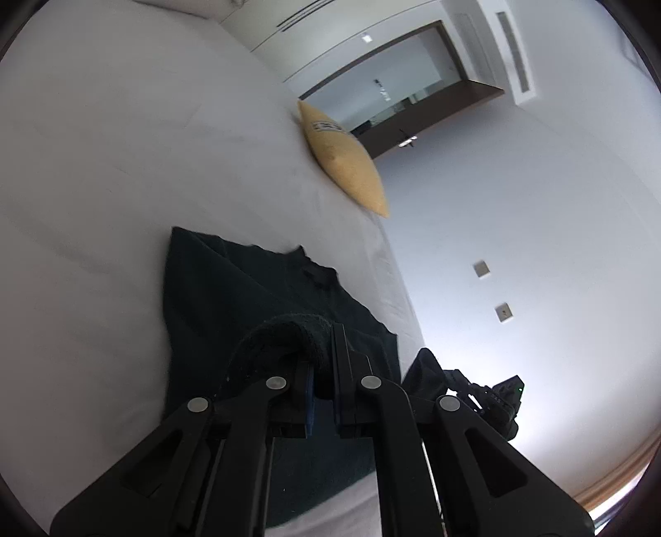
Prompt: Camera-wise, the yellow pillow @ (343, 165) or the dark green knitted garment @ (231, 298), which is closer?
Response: dark green knitted garment

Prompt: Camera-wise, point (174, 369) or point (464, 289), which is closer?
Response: point (174, 369)

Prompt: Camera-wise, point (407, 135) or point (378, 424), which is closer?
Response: point (378, 424)

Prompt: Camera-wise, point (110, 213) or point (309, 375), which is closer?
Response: point (309, 375)

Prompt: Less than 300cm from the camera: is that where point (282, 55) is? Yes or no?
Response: yes

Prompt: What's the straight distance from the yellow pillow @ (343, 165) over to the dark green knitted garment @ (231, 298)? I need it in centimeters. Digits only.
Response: 57

